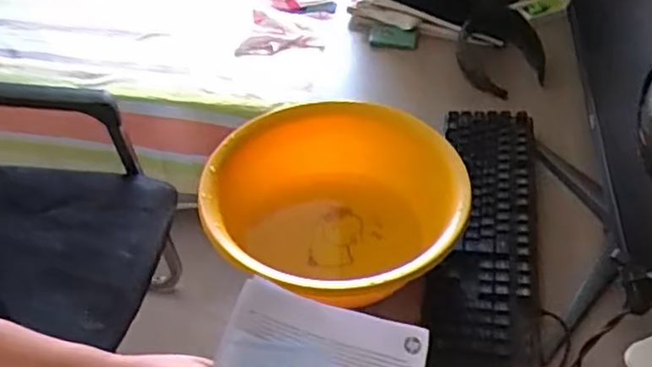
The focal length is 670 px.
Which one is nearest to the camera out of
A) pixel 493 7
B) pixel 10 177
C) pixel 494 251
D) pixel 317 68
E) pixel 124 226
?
pixel 494 251

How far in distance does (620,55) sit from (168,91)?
1.028m

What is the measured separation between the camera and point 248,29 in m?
1.745

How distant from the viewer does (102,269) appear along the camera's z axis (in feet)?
4.385

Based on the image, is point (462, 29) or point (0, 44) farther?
point (0, 44)

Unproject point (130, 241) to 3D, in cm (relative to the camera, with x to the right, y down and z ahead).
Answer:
(-38.6, 11.4, 132.4)

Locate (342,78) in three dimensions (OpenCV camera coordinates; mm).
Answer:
(40, -254, 1627)

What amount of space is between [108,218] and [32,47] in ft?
2.289

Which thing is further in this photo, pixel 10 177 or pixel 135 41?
pixel 135 41

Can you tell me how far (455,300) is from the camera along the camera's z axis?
77.6cm

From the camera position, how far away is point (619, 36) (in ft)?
3.664

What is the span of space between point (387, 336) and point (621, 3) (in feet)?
2.791

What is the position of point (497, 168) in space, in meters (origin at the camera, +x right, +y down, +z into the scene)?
(0.239, -0.021, 0.928)

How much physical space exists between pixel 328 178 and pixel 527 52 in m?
0.491

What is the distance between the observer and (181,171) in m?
1.801

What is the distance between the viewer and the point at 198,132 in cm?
165.4

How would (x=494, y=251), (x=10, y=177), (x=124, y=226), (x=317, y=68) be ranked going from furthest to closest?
(x=317, y=68) > (x=10, y=177) > (x=124, y=226) > (x=494, y=251)

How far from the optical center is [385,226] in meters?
0.891

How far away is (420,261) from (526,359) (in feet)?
0.537

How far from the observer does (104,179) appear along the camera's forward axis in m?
1.427

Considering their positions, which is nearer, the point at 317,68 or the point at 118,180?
the point at 118,180

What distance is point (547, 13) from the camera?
125.3 cm

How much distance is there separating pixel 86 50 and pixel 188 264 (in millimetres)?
626
